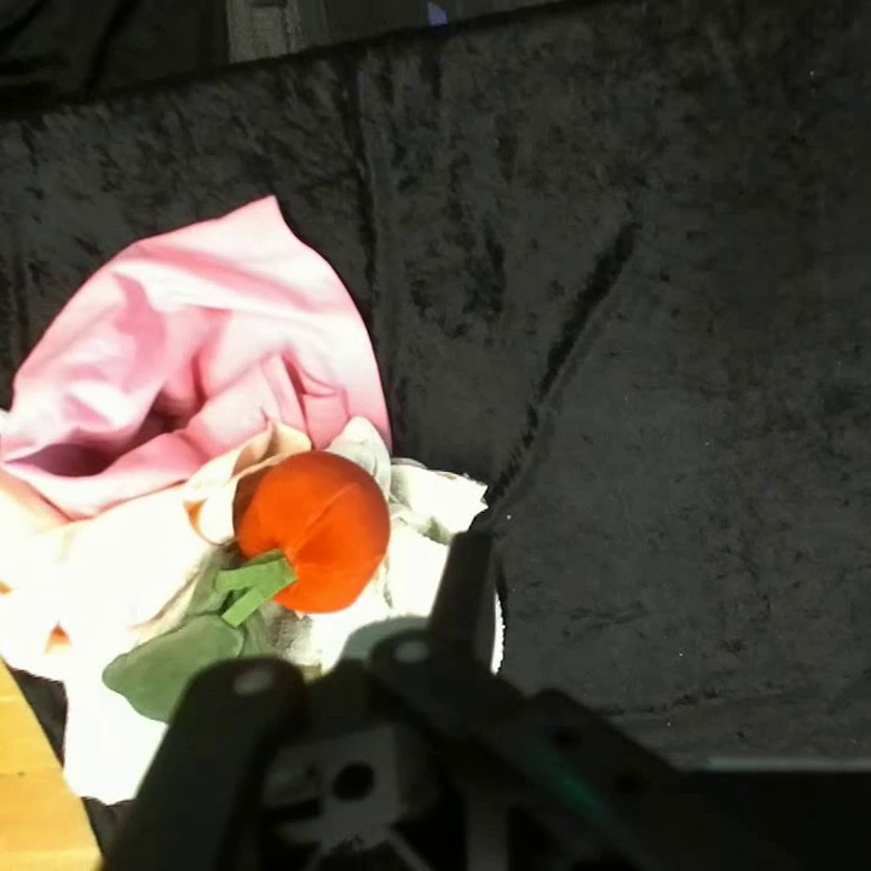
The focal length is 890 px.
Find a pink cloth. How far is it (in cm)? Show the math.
Position in the image: (206, 342)
Endpoints: (145, 240), (201, 466)
Size in pixels = √((201 − 145)² + (466 − 240)²) = 233 px
True size ≈ 12.6 cm
Distance = focal length × true size / size in pixels = 890 × 12.6 / 233 = 48.1 cm
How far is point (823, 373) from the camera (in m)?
0.508
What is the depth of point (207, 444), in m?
0.490
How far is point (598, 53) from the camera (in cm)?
44.8
